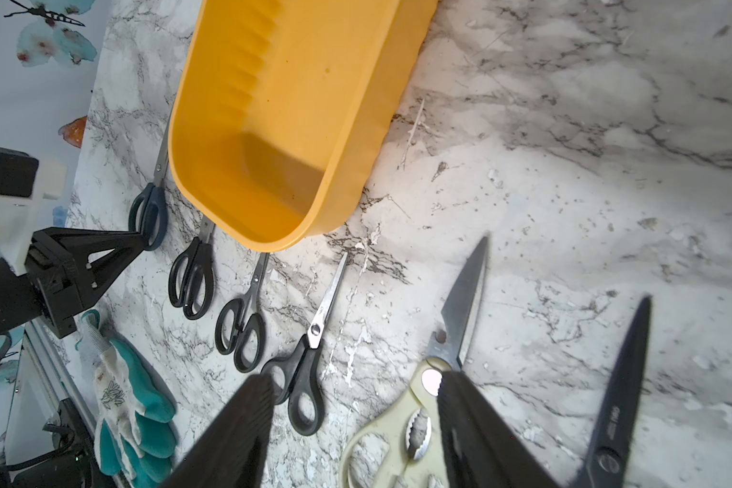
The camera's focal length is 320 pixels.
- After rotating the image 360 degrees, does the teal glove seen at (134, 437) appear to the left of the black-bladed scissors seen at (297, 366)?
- yes
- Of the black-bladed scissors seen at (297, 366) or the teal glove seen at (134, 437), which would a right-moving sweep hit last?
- the black-bladed scissors
